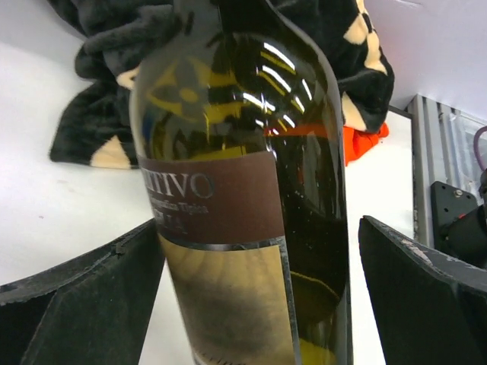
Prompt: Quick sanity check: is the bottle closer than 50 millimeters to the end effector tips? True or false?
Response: False.

